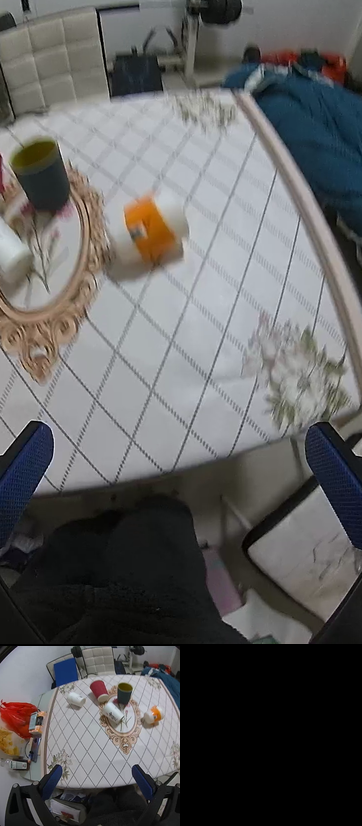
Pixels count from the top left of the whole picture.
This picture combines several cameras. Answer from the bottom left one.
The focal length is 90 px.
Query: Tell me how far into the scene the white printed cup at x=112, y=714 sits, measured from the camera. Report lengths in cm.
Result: 34.6 centimetres.
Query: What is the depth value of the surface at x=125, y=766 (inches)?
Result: 12.7 inches.
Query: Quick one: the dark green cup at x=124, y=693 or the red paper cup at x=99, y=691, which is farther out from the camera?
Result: The red paper cup.
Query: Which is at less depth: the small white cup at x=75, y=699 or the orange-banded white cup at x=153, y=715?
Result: The orange-banded white cup.
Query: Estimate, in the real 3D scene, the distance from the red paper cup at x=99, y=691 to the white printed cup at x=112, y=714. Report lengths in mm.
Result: 155 millimetres.
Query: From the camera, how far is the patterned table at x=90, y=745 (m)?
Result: 0.385 metres.
